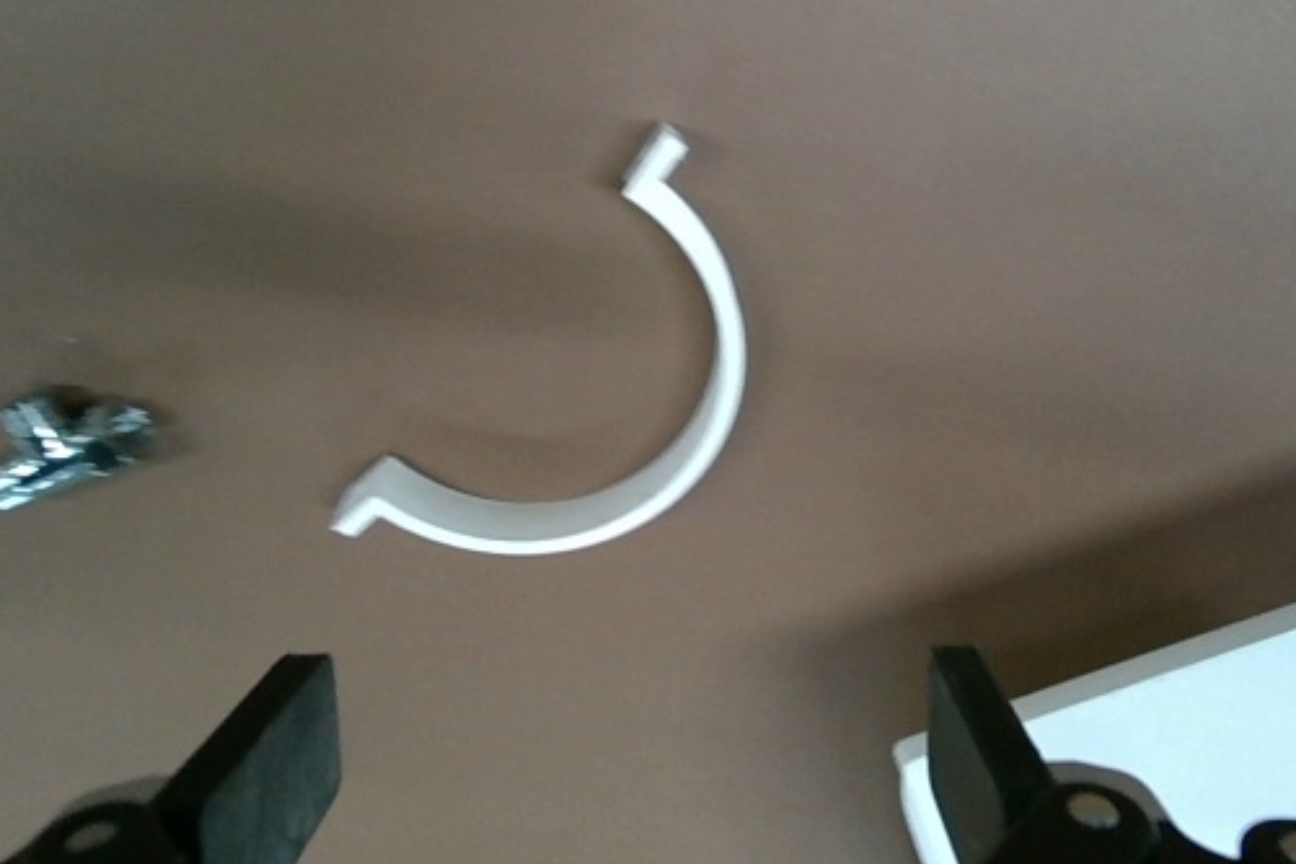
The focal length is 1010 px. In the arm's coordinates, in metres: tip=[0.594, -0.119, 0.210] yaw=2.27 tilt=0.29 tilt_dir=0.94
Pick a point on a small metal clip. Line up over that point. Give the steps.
Small metal clip: at (60, 451)
Spot straight below the gripper: (628, 255)
Offset right in the picture ≈ -0.204 m
Offset up in the picture ≈ -0.057 m
Picture right, in the arm's axes = (cos(yaw), sin(yaw)) = (cos(2.27), sin(2.27)) = (-0.644, 0.765)
Picture up, in the arm's axes = (-sin(yaw), cos(yaw)) = (-0.765, -0.644)
Move = offset right × picture right + offset up × picture up = -0.204 × (-0.644, 0.765) + (-0.057) × (-0.765, -0.644) = (0.175, -0.119) m
New position = tip + move = (0.594, -0.119) + (0.175, -0.119) = (0.769, -0.238) m
Length of the move = √(0.175² + (-0.119)²) = 0.212 m
Lined up already (within 0.02 m)? 0.212 ≥ 0.02, so no
